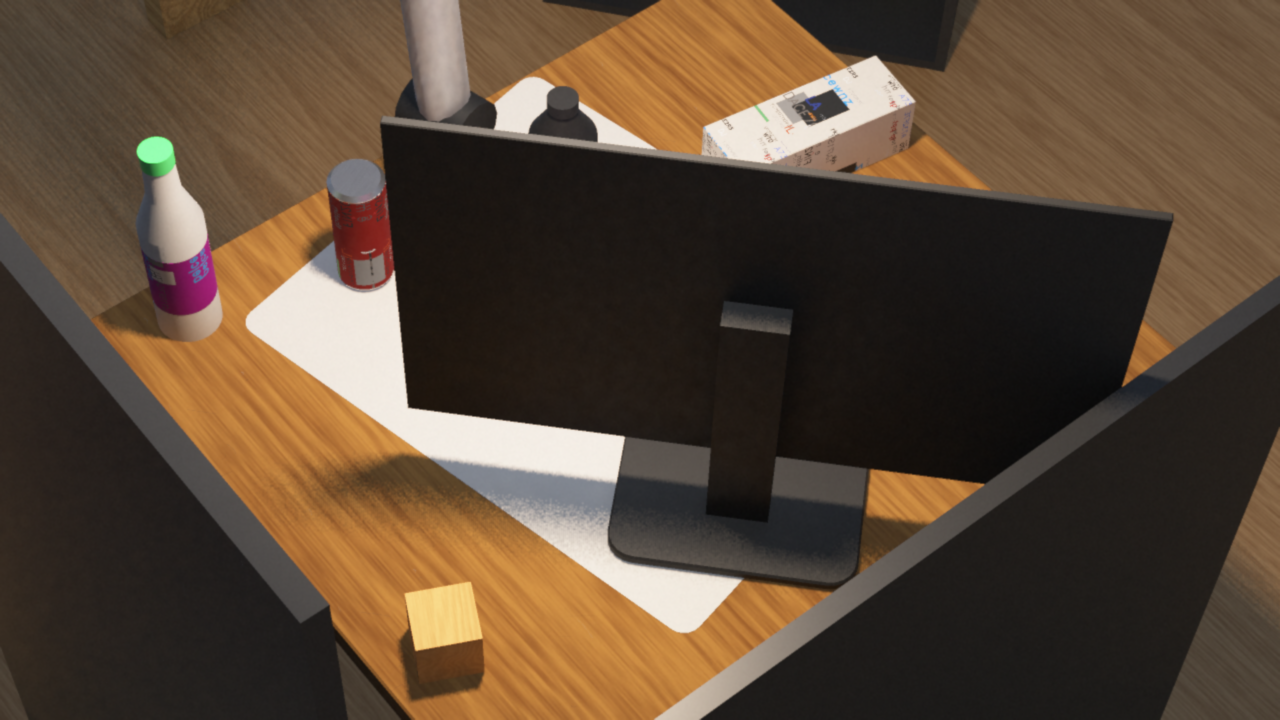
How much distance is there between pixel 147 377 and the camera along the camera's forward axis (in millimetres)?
2171

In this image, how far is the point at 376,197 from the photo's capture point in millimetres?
2138

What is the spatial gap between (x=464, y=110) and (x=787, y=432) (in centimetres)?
43.4

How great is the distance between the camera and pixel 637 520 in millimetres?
2076

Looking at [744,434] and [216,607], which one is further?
[744,434]

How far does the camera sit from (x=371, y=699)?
291.0cm

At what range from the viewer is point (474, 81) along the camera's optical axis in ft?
11.607

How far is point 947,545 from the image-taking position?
1795 millimetres

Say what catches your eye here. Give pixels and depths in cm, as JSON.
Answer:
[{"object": "can", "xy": [360, 224], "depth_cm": 215.5}, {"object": "bottle", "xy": [175, 249], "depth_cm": 209.1}]

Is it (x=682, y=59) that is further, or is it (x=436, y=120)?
(x=682, y=59)

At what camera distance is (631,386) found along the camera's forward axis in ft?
6.535

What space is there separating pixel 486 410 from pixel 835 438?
11.88 inches

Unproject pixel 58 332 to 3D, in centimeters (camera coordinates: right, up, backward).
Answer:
(-36.0, 1.7, -147.0)

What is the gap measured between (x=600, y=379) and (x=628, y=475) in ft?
0.475

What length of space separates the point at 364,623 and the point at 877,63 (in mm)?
763

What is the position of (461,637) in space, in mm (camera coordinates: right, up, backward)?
(-147, -228, -1950)

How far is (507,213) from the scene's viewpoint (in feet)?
6.024

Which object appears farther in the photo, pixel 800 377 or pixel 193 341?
pixel 193 341
